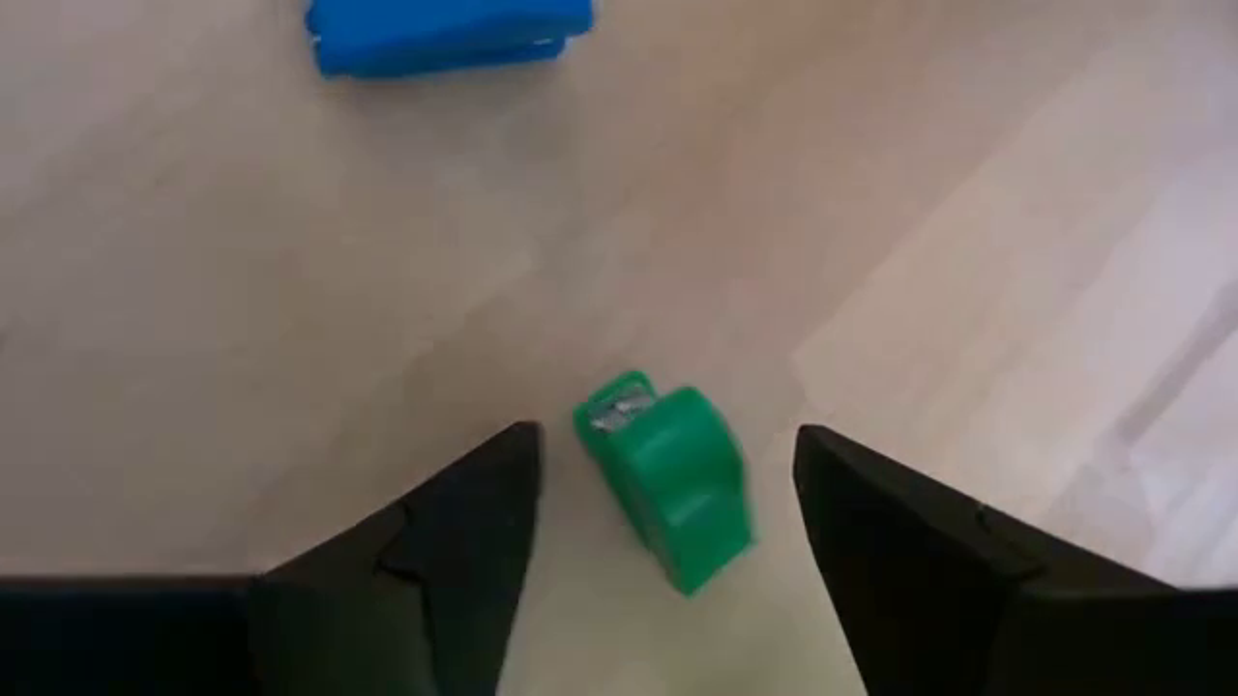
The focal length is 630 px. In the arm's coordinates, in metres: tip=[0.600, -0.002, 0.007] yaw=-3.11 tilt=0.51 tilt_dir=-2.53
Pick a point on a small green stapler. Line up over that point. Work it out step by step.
Small green stapler: pixel (664, 482)
Where the gripper would land: (677, 456)
Error right in the image ≈ -0.008 m
Error up in the image ≈ -0.001 m
Image right, in the arm's axes = (cos(yaw), sin(yaw)) = (cos(-3.11), sin(-3.11)) = (-1.000, -0.032)
Image up, in the arm's axes = (-sin(yaw), cos(yaw)) = (0.032, -1.000)
Move = error right · image right + error up · image up = -0.008 · (-1.000, -0.032) + (-0.001) · (0.032, -1.000) = (0.008, 0.001) m
New position = tip + move = (0.600, -0.002) + (0.008, 0.001) = (0.608, -0.001) m
Length of the move = √(0.008² + 0.001²) = 0.008 m
Lined up to begin with (within 0.02 m)? 0.008 < 0.02, so yes
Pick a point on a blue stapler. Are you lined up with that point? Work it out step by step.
Blue stapler: pixel (449, 31)
Where the gripper would land: (677, 456)
Error right in the image ≈ -0.039 m
Error up in the image ≈ 0.062 m
Image right, in the arm's axes = (cos(yaw), sin(yaw)) = (cos(-3.11), sin(-3.11)) = (-1.000, -0.032)
Image up, in the arm's axes = (-sin(yaw), cos(yaw)) = (0.032, -1.000)
Move = error right · image right + error up · image up = -0.039 · (-1.000, -0.032) + 0.062 · (0.032, -1.000) = (0.041, -0.061) m
New position = tip + move = (0.600, -0.002) + (0.041, -0.061) = (0.641, -0.063) m
Length of the move = √(0.041² + (-0.061)²) = 0.073 m
Lined up (within 0.02 m)? 0.073 ≥ 0.02, so no
